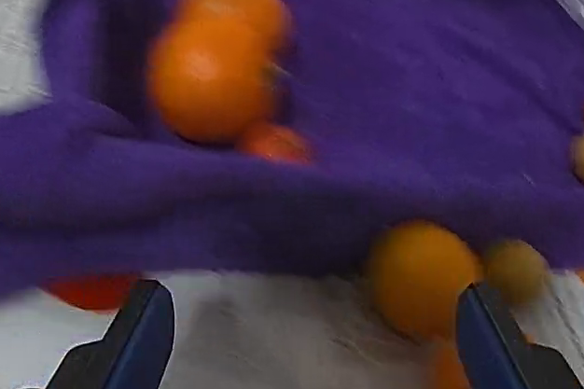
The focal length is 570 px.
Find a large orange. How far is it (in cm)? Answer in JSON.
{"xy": [419, 266], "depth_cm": 15.3}
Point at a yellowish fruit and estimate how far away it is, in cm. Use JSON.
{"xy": [518, 270], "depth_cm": 17.7}
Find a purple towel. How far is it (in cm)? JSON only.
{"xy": [440, 81], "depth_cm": 27.3}
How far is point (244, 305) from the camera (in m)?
0.157
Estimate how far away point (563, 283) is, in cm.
20.7
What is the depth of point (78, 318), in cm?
13.3
